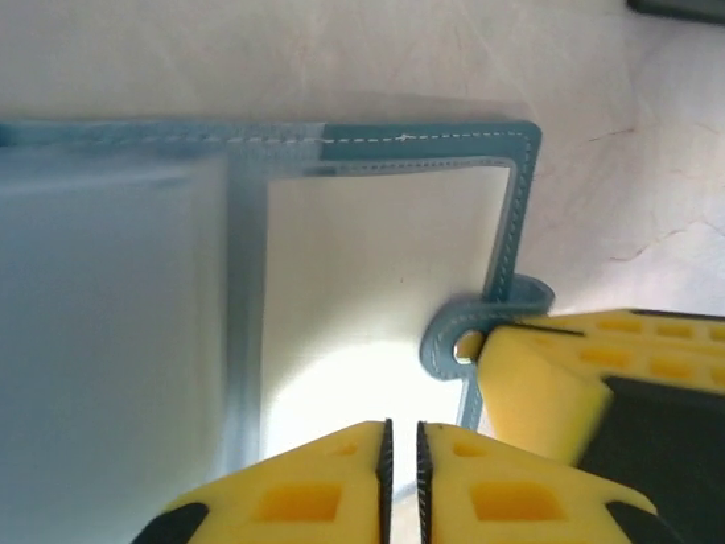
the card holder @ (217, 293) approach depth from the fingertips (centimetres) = 1
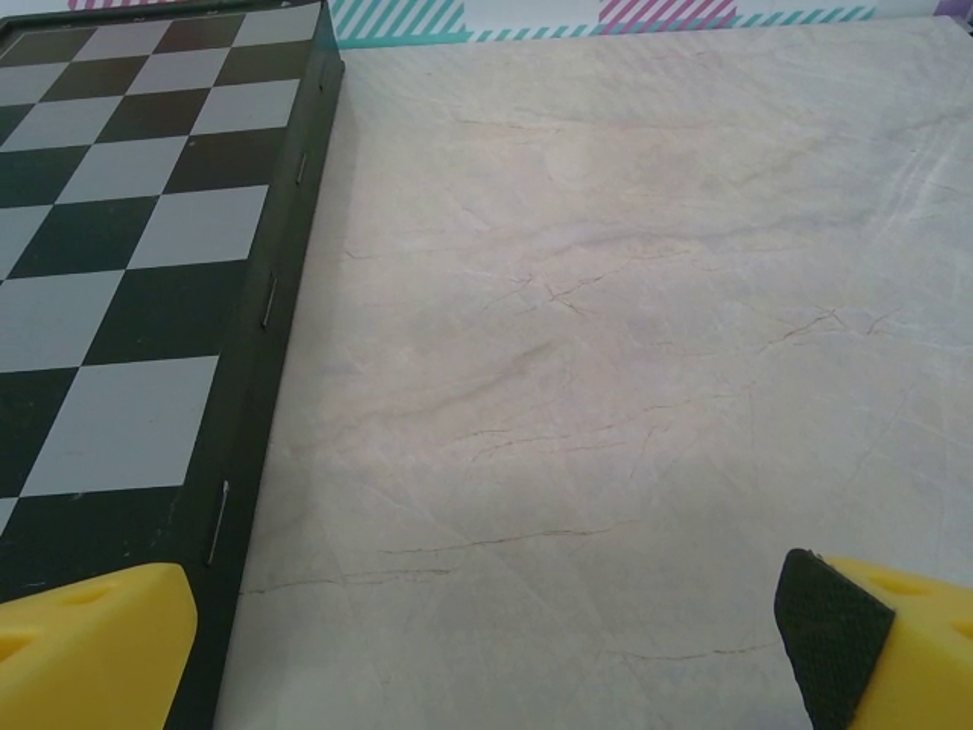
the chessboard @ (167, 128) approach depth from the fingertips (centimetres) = 19
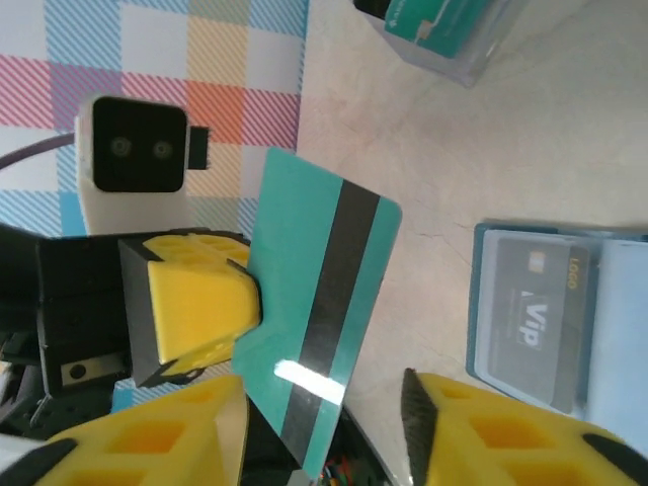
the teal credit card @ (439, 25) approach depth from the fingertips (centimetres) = 23
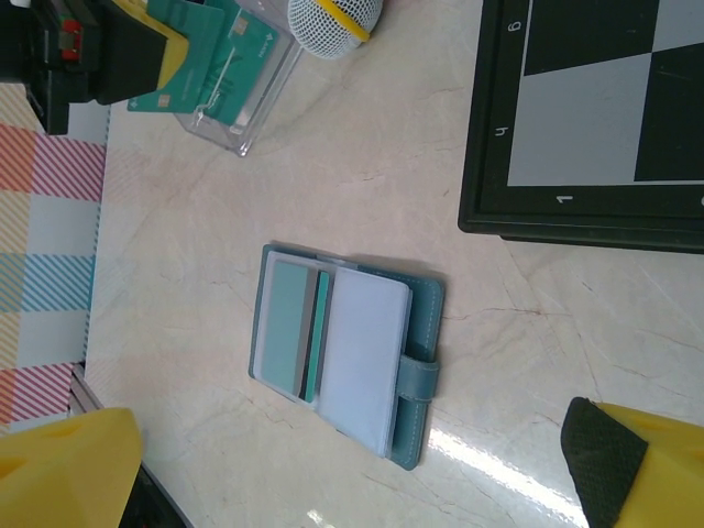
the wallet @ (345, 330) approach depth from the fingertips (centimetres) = 14
